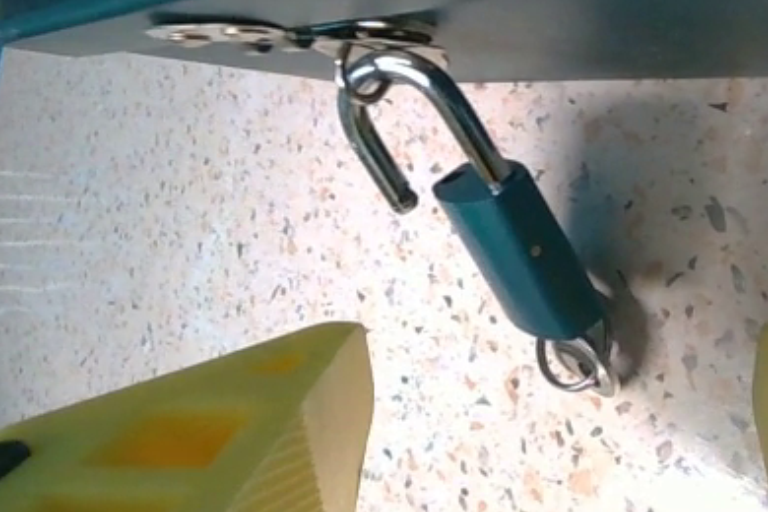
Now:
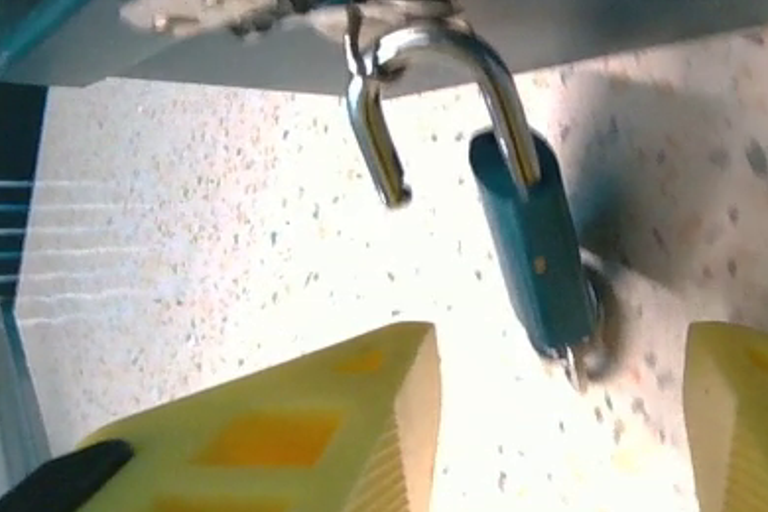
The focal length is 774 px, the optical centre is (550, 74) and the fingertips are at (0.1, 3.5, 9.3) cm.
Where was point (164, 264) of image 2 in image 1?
[119, 267]
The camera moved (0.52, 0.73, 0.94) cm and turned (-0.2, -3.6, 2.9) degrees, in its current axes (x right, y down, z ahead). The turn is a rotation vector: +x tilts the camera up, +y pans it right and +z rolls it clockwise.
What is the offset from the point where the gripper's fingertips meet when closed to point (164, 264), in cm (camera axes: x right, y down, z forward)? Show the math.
Same point in image 1: (119, 267)
Lens distortion: small
Without the rotation = (119, 267) rotated by (0.2, 3.6, -2.9) degrees = (191, 278)
Disparity in x = 191 − 164 = 27 px
Pixels from centre = 191 − 550 = -359 px
Depth = (focal length × move right − pixels from centre × move ahead) ÷ disparity = (774 × 0.52 − (-359) × 0.94) ÷ 27 = (402.48 − (-337.46)) ÷ 27 = 739.94 ÷ 27 = 27.4 cm
Right of the camera ≈ -13.8 cm
Down from the camera ≈ 6.8 cm
Offset = (right, down, depth) − fingertips = (-13.8, 6.8, 27.4) − (0.1, 3.5, 9.3) = (-13.9, 3.3, 18.1) cm
Would the fingertips close on that exact spot? no
